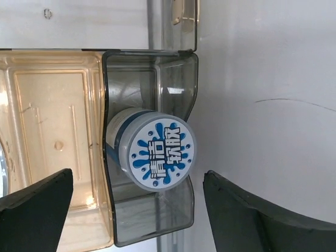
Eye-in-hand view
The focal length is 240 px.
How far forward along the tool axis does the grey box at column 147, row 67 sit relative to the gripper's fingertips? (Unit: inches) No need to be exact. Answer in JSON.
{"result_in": 5}
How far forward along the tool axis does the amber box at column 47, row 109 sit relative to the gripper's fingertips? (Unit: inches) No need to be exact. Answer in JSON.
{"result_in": 3}
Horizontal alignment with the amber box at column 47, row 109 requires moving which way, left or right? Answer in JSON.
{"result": "left"}
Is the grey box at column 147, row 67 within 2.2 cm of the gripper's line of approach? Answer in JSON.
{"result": true}
